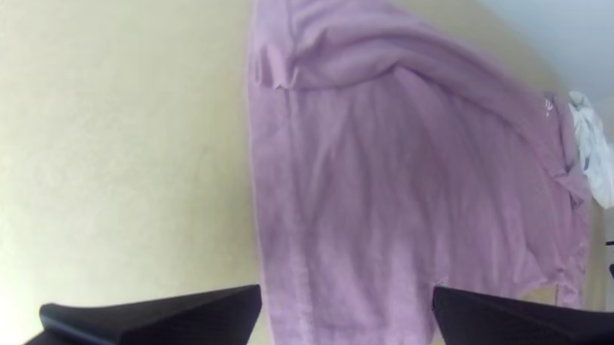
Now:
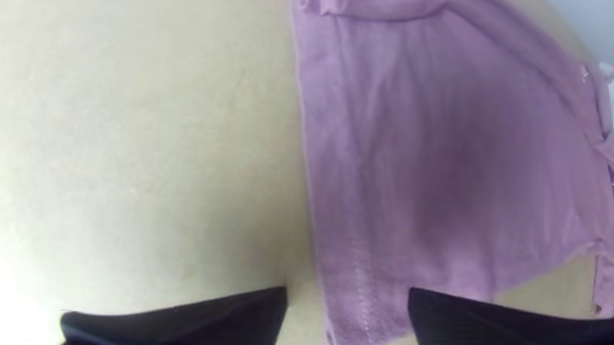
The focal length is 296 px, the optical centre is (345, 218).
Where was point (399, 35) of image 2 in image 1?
[347, 100]
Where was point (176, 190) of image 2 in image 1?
[153, 255]
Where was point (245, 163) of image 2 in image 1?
[207, 233]
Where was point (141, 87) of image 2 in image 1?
[121, 164]
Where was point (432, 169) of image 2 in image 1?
[372, 229]
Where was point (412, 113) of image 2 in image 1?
[355, 179]
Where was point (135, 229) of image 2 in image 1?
[122, 285]
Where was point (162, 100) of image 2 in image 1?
[138, 177]
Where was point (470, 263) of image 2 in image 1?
[408, 309]
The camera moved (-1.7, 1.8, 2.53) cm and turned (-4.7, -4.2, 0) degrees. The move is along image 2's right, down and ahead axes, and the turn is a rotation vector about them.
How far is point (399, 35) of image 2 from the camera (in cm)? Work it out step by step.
In image 1: (347, 100)
Lens distortion: too large to triangulate
Depth: about 14.9 cm
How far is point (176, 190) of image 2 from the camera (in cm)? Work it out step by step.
In image 1: (153, 255)
Lens distortion: too large to triangulate
Depth: about 9.9 cm
